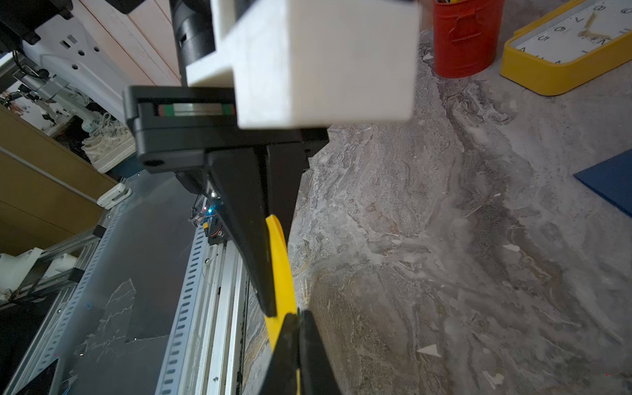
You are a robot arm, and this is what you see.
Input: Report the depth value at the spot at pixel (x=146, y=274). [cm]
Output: 47.6cm
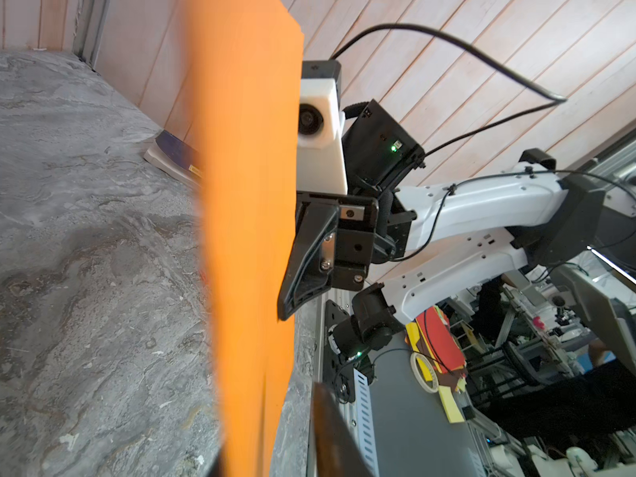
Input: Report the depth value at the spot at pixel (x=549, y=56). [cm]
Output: 58.3cm
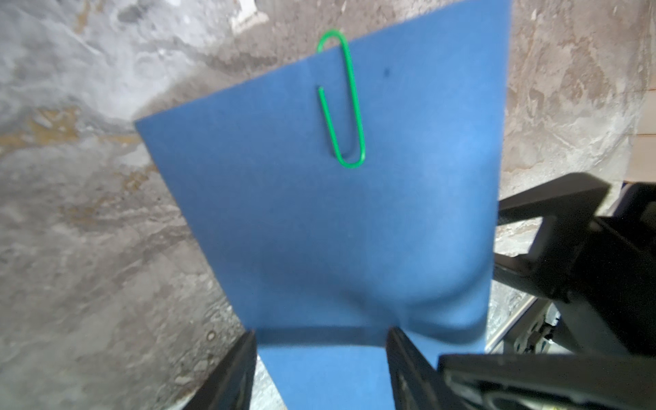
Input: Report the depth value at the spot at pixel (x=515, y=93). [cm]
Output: 14.9cm
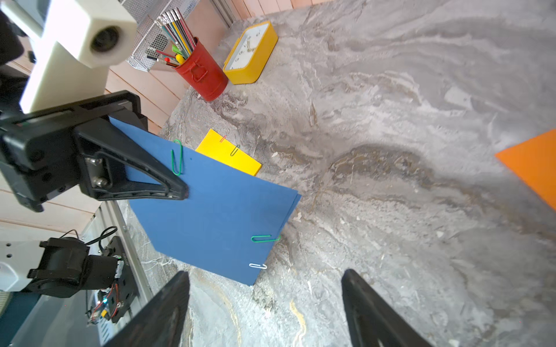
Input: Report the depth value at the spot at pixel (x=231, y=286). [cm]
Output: 30.0cm
